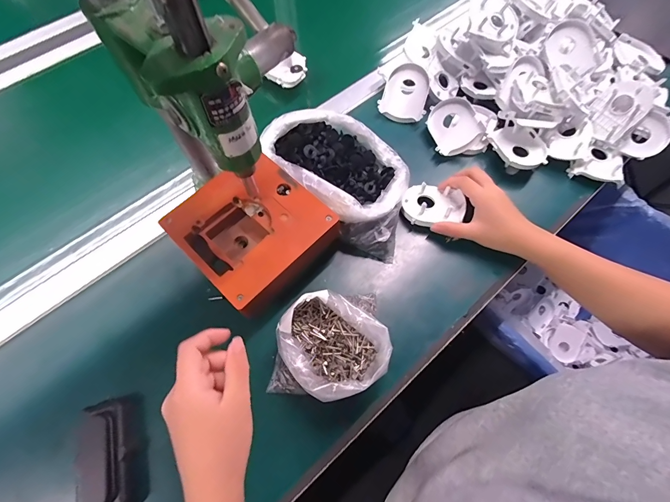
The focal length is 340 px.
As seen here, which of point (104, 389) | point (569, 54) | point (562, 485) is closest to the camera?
point (562, 485)

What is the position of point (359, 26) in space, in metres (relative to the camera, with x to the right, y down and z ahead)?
(0.075, -0.683, 1.018)

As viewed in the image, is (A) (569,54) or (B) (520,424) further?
(A) (569,54)

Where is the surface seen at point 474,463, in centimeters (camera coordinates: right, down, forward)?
(12.6, 19.1, 30.2)

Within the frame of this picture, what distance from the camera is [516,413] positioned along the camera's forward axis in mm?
297

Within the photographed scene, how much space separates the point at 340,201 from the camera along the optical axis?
404 mm

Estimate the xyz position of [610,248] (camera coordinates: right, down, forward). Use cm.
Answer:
(57.0, -0.6, 69.5)

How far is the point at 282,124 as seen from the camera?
458mm

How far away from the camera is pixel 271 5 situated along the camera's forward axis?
842 millimetres

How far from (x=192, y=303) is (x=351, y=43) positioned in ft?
3.27

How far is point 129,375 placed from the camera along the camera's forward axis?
38.2 centimetres

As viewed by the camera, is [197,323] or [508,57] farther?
[508,57]

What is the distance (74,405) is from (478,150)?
2.017 feet

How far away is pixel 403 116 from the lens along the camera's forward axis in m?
0.52

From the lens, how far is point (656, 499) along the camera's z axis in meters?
0.19

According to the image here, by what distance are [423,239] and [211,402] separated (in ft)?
1.04

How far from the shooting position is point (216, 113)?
0.23 meters

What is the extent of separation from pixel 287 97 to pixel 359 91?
0.418ft

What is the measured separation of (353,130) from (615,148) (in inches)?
14.53

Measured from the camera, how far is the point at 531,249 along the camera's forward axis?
399 mm

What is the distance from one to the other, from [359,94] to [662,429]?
1.752ft

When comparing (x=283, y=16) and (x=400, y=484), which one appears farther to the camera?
(x=283, y=16)

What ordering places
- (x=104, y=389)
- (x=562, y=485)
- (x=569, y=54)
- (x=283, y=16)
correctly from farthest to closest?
(x=283, y=16), (x=569, y=54), (x=104, y=389), (x=562, y=485)
